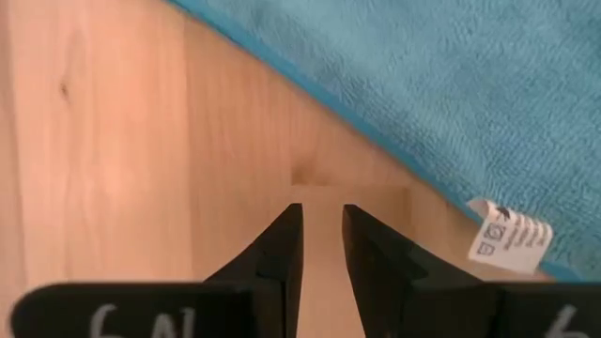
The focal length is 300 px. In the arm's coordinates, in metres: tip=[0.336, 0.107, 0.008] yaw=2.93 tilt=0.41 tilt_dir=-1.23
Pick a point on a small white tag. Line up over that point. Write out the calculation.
Small white tag: pixel (514, 238)
Where the gripper would land: (334, 213)
Offset right in the image: about 0.064 m
Offset up in the image: about -0.005 m
Image right, in the arm's axes = (cos(yaw), sin(yaw)) = (cos(2.93), sin(2.93)) = (-0.978, 0.210)
Image up, in the arm's axes = (-sin(yaw), cos(yaw)) = (-0.210, -0.978)
Move = offset right * image right + offset up * image up = 0.064 * (-0.978, 0.210) + (-0.005) * (-0.210, -0.978) = (-0.062, 0.018) m
New position = tip + move = (0.336, 0.107) + (-0.062, 0.018) = (0.274, 0.125) m
Distance to move = sqrt((-0.062)^2 + 0.018^2) = 0.065 m
Already lined up (within 0.02 m)? 0.065 >= 0.02, so no
